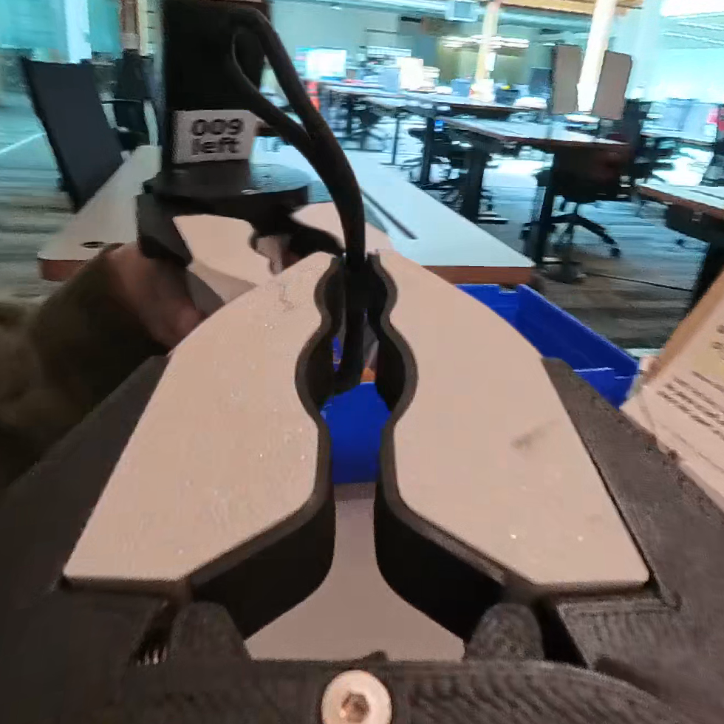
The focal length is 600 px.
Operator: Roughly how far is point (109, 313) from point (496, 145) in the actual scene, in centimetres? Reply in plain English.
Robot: Point (109, 313) and point (496, 145) sit about 368.8 cm from each other.
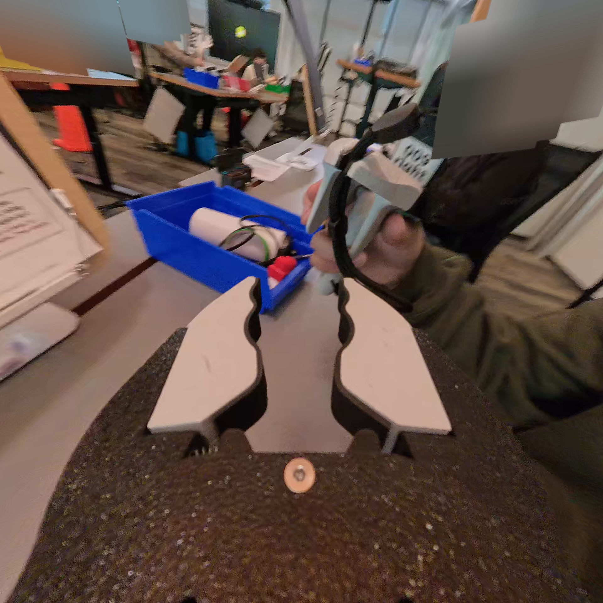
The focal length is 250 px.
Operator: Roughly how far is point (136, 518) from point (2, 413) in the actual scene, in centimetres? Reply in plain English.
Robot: Point (136, 518) and point (2, 413) sit about 35.6 cm from each other.
